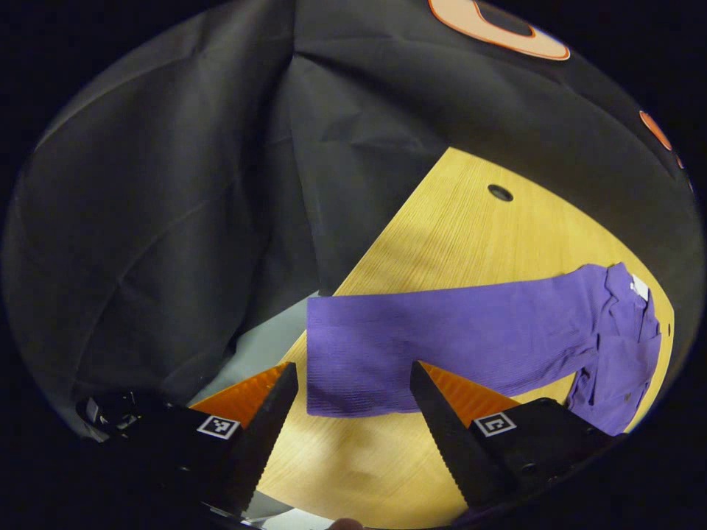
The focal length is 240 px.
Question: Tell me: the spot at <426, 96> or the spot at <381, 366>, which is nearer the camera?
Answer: The spot at <381, 366>.

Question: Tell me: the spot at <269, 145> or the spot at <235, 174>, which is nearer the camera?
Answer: The spot at <235, 174>.

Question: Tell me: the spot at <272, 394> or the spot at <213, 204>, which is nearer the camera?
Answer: The spot at <272, 394>.

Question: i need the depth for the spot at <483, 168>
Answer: About 46.2 cm.

